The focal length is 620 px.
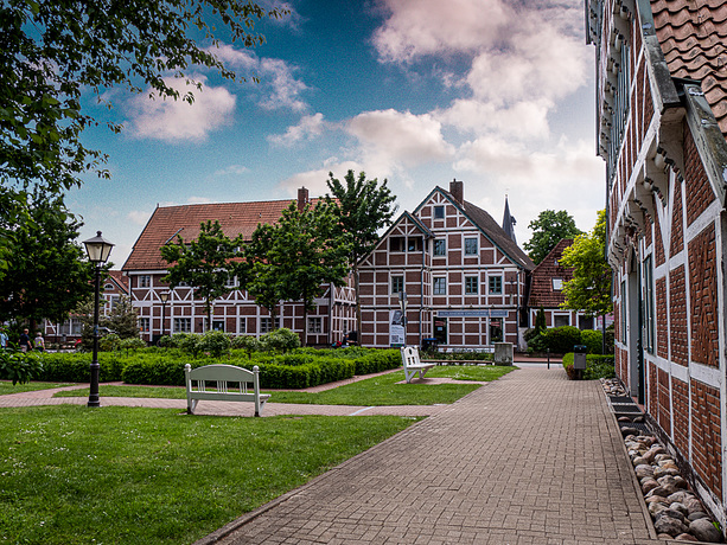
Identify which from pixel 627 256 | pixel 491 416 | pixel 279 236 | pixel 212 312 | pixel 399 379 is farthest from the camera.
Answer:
pixel 212 312

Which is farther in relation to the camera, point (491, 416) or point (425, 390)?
point (425, 390)

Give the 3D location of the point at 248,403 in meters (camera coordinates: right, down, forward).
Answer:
(-2.52, 2.87, 13.49)

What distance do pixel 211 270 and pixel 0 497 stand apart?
112ft

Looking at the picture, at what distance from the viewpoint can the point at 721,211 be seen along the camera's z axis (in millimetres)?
4633

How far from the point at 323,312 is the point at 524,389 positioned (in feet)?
98.0

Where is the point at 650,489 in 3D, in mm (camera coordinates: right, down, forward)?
(2889, 2192, 6229)

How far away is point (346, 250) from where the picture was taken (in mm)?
39898

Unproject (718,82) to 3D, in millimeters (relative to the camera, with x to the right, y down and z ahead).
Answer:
(2990, -1605, 5222)

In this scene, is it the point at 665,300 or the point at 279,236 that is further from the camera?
the point at 279,236

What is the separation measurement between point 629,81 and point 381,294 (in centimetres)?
3447

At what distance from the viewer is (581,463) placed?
24.8 ft

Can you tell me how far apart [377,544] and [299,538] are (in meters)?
0.64

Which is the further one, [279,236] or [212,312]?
[212,312]

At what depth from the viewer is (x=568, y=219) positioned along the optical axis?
5638cm

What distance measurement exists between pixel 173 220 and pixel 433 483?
2020 inches

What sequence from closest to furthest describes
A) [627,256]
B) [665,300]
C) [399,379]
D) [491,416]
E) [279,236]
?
[665,300]
[491,416]
[627,256]
[399,379]
[279,236]

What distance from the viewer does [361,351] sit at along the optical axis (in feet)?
83.4

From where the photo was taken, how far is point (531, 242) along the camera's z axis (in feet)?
190

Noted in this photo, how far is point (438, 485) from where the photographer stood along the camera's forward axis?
6.57 m

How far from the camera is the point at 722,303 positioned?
468 centimetres

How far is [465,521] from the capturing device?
210 inches

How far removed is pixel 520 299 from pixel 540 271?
133 inches
